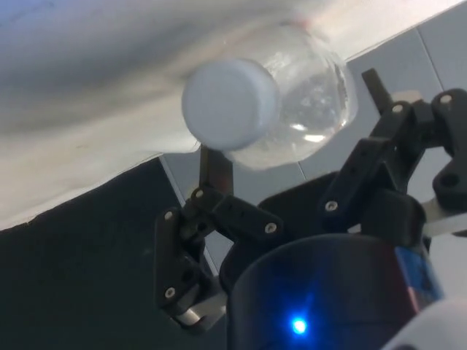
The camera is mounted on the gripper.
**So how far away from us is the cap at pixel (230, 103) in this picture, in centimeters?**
~14.9 centimeters

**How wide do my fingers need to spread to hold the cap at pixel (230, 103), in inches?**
~1.3 inches

